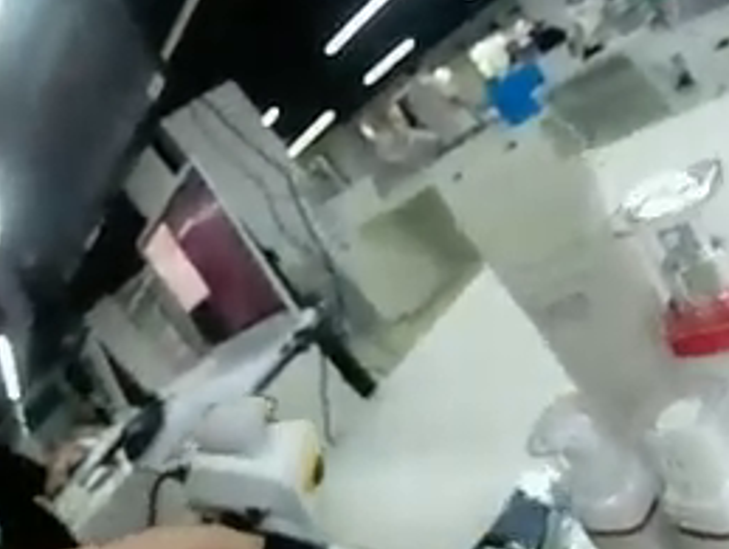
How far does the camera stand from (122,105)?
61.9 centimetres

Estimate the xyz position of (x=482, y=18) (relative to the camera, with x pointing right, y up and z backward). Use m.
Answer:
(0.957, 2.332, -4.943)

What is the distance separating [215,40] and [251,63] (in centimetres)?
58.9

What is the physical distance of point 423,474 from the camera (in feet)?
1.60

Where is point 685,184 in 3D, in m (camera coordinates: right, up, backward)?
(0.094, 0.031, -0.161)

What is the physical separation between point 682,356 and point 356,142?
16.962 feet

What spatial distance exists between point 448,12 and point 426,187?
97.56 inches

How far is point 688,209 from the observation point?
0.500 feet

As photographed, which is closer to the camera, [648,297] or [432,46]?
[648,297]

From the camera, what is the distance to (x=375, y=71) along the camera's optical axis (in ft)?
16.77

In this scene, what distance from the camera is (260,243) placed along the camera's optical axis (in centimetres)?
71.9

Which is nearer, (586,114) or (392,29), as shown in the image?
(586,114)

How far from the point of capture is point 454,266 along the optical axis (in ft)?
12.21

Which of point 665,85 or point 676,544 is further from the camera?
point 665,85

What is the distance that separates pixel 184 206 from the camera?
2.554 feet

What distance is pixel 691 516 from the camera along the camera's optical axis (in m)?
0.14

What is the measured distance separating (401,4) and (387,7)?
125 millimetres

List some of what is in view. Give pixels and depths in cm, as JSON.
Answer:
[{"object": "red-collared bottle", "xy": [719, 327], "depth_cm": 15.4}, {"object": "tall white bottle", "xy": [544, 232], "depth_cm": 19.7}]
